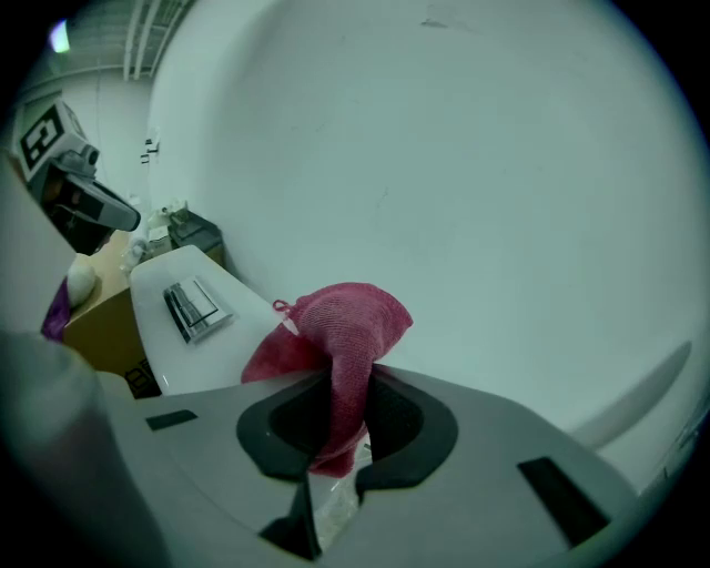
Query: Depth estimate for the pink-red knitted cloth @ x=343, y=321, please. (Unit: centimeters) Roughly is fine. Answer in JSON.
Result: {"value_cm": 10}
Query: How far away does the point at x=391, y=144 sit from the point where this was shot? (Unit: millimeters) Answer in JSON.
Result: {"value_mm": 130}
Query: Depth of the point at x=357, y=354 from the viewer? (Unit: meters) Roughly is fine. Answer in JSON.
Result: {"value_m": 0.09}
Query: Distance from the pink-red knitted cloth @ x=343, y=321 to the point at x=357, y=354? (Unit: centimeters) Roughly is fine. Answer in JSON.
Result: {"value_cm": 2}
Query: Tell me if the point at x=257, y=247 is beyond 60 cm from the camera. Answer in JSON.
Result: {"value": false}
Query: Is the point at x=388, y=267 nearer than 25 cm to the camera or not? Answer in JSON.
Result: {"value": true}
